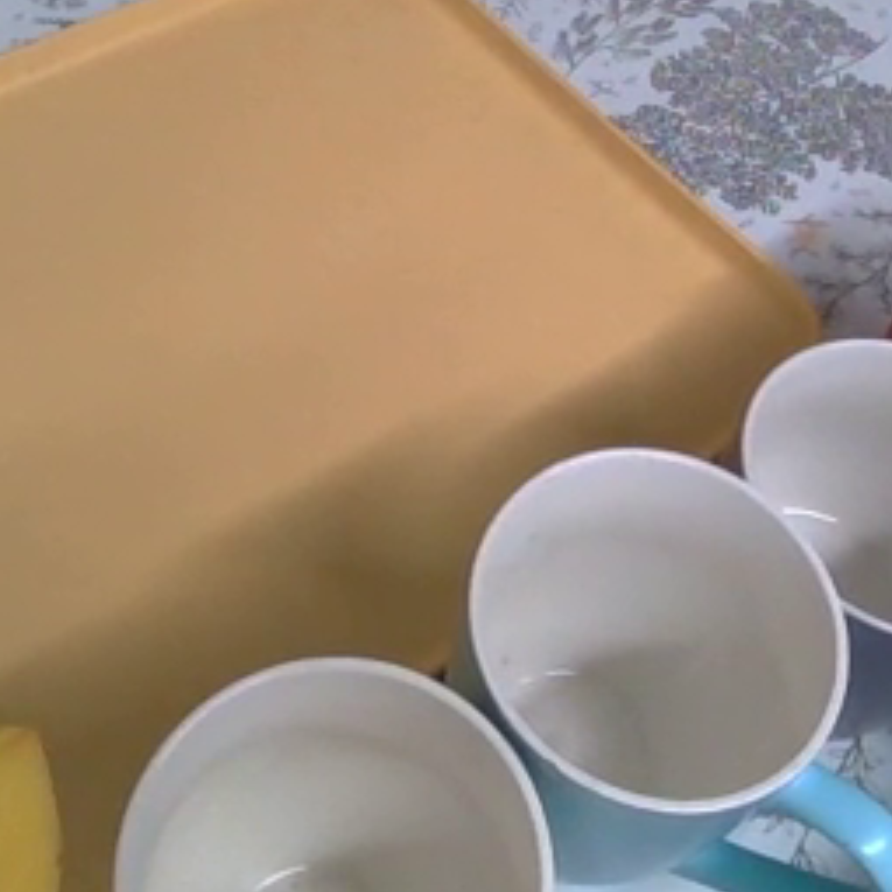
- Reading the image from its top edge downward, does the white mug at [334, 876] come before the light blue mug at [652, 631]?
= no
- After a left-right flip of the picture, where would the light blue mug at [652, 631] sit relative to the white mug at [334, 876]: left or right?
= left
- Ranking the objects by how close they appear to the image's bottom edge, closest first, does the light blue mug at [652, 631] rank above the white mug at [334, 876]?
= no
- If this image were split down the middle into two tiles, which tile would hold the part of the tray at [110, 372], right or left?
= left
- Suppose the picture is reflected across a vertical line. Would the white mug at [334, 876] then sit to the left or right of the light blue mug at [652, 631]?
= right
